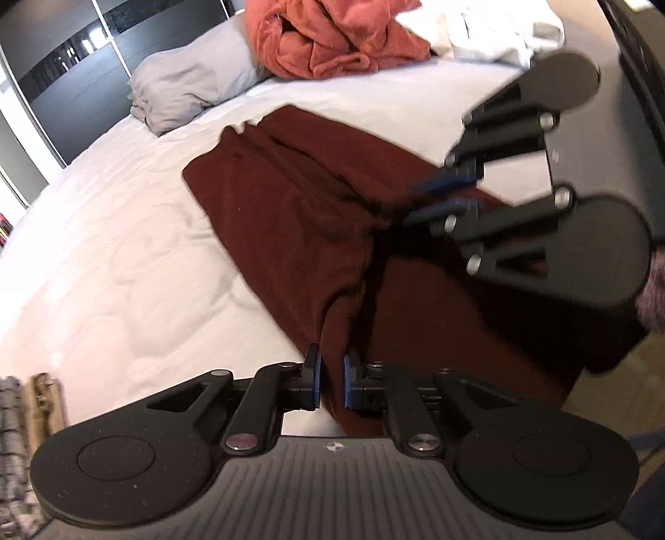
- depth gap the spot at pixel (151, 200) vs the spot at pixel (77, 310): 0.11 m
- camera proximity the spot at pixel (133, 165) vs the spot at pixel (507, 398): the spot at pixel (507, 398)
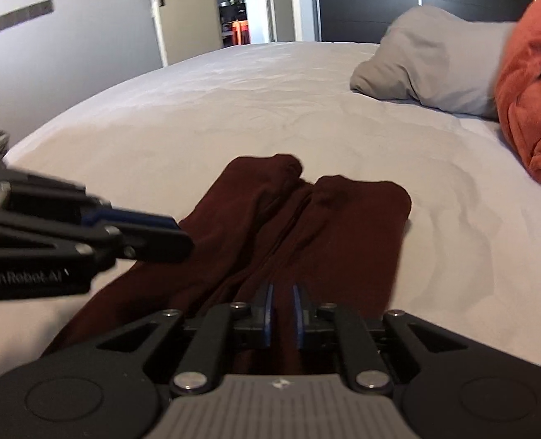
- depth gap the spot at pixel (80, 3) vs the spot at pixel (109, 257): 1.12 m
- camera proximity the spot at pixel (276, 210) vs the spot at pixel (151, 29): the spot at pixel (276, 210)
